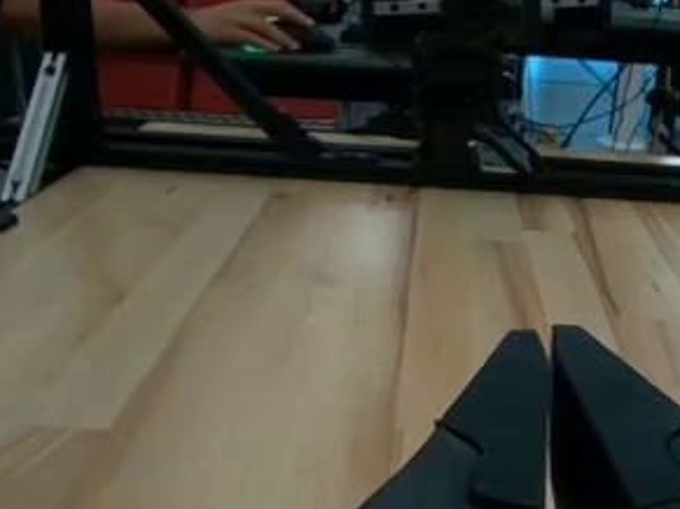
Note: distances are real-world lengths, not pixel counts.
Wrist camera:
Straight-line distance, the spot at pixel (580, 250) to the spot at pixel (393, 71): 50.3 centimetres.
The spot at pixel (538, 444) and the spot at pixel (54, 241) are 58.7 centimetres apart.
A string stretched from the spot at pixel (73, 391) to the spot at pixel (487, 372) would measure 37.2 centimetres.
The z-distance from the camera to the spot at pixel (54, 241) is 60.9 centimetres.
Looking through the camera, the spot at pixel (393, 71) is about 102.6 centimetres away.
